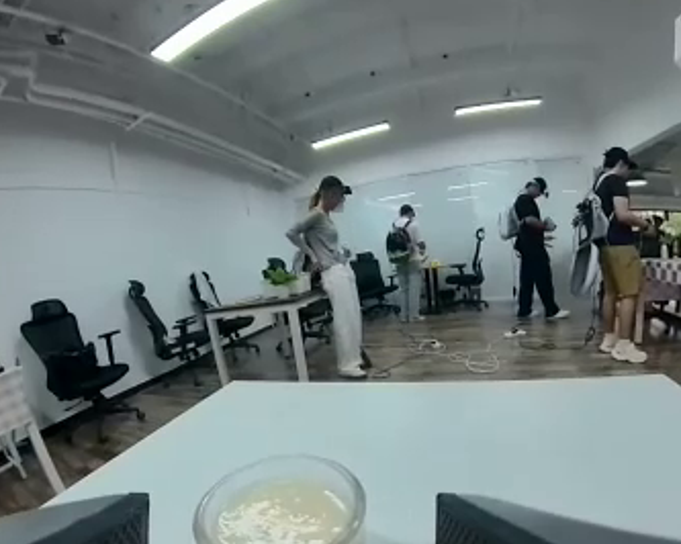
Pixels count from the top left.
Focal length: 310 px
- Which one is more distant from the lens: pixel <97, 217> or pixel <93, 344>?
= pixel <97, 217>
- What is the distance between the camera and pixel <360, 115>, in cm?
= 578
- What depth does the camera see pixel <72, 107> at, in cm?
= 208
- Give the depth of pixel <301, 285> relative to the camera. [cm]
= 228
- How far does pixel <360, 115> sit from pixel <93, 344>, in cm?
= 565
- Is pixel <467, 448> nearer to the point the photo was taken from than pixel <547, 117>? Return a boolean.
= true
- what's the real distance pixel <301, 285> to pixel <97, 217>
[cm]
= 225
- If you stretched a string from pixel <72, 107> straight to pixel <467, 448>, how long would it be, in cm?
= 345
